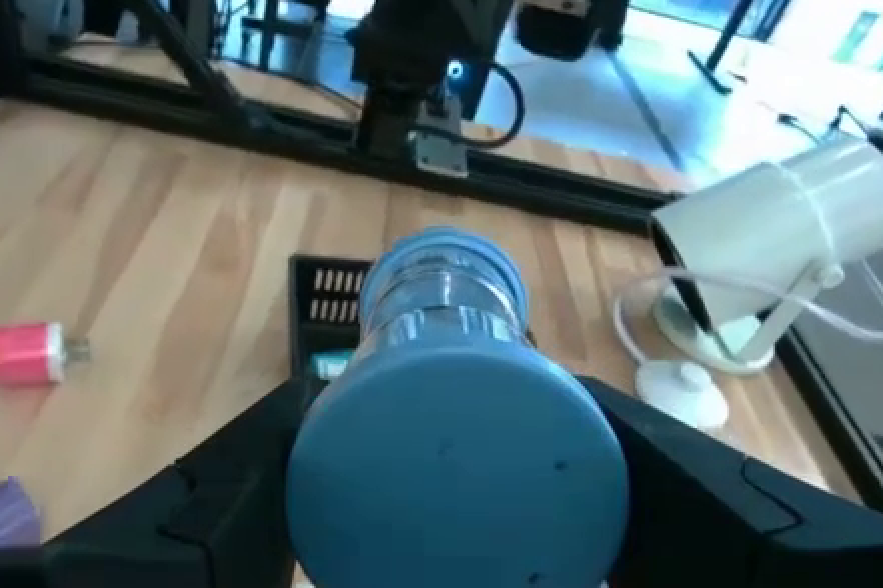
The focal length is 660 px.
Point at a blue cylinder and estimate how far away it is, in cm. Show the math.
Pixel: (457, 479)
Opposite edges: (292, 541), (571, 376)
Apparent span = sqrt((571 - 292)^2 + (541 - 376)^2) = 324 px
True span ≈ 4.1 cm
Distance = focal length * true span / apparent span = 660 * 4.1 / 324 = 8.4 cm
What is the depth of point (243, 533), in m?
0.07
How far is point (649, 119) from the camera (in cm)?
317.8
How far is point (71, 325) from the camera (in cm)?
41.5
